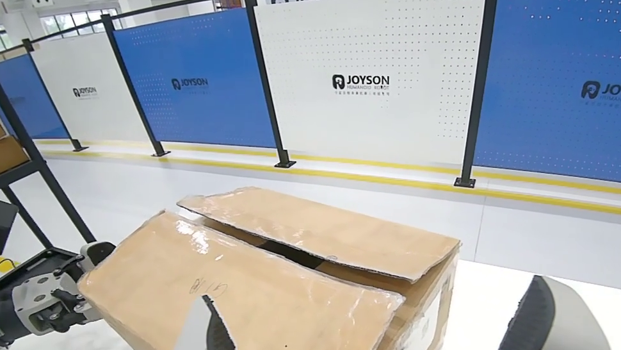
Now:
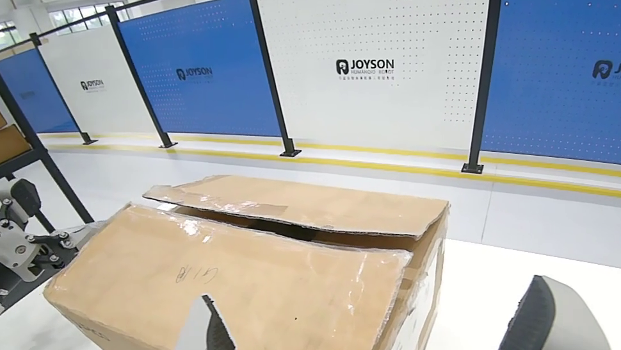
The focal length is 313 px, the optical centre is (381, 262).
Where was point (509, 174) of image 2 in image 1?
[500, 189]
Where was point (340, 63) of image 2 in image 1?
[336, 78]
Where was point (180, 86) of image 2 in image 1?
[174, 95]
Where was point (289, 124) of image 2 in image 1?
[283, 135]
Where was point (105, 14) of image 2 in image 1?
[100, 22]
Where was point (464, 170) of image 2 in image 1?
[457, 184]
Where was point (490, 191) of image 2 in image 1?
[483, 205]
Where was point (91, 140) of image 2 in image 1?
[82, 146]
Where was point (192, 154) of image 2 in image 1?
[185, 163]
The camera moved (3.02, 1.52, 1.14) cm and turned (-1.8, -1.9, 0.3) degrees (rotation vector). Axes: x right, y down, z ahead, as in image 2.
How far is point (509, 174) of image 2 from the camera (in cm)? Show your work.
In image 1: (500, 189)
Lens distortion: small
Without the rotation = (500, 189) rotated by (1.8, 1.9, -0.3) degrees = (513, 177)
Shift in x = 513 - 509 = 4 px, too small to triangulate
Depth ≈ 204.5 cm
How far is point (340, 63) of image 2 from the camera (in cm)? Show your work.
In image 1: (336, 78)
Lens distortion: too large to triangulate
Depth ≈ 201.1 cm
